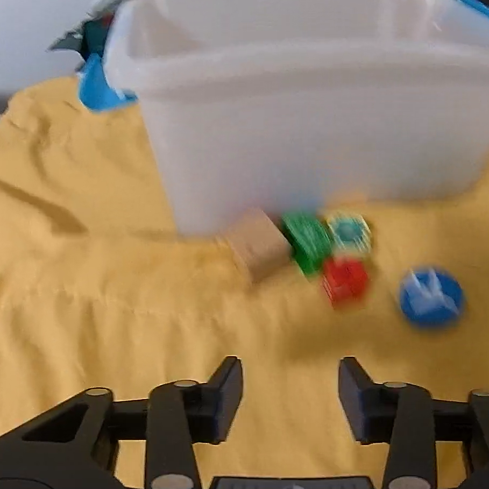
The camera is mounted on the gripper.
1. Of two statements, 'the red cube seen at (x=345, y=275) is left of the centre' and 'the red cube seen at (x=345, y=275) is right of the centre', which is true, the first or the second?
the second
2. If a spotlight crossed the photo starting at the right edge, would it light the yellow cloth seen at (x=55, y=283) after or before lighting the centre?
after
